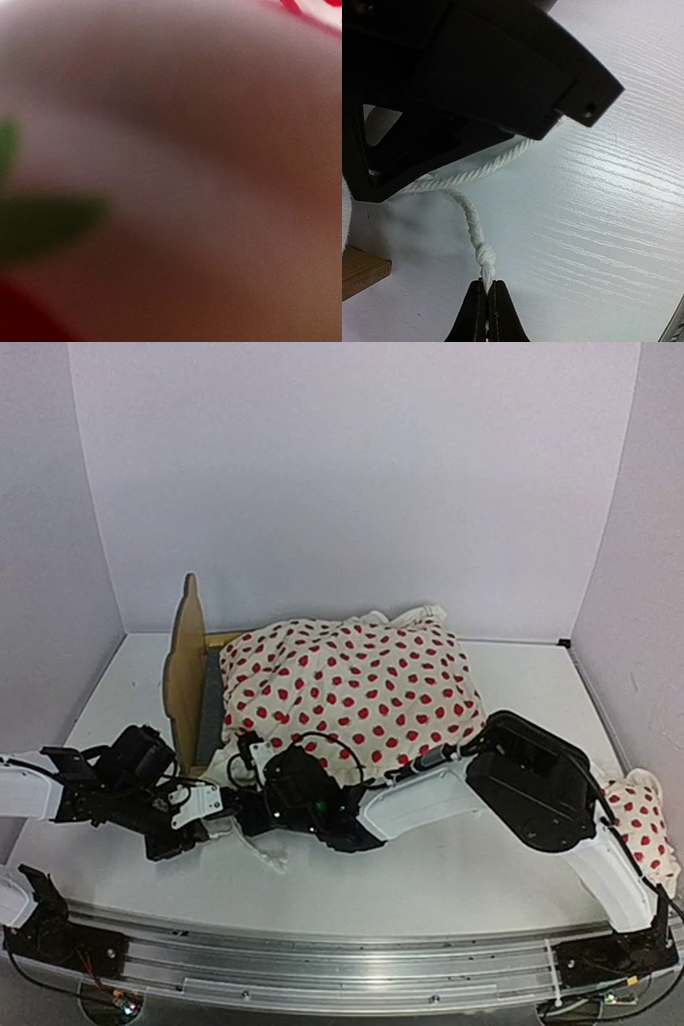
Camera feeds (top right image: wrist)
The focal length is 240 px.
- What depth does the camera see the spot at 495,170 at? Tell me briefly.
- Roughly 133 millimeters.
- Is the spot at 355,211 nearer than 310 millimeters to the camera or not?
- Yes
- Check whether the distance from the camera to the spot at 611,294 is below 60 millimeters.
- No
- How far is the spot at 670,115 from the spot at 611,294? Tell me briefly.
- Close to 113 millimeters.
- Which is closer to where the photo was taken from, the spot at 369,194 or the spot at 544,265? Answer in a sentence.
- The spot at 369,194 is closer to the camera.
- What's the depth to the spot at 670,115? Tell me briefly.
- Around 126 millimeters.
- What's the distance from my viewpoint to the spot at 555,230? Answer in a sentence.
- The depth is 129 millimeters.
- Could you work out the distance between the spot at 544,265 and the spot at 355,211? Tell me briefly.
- Straight line: 127 millimeters.
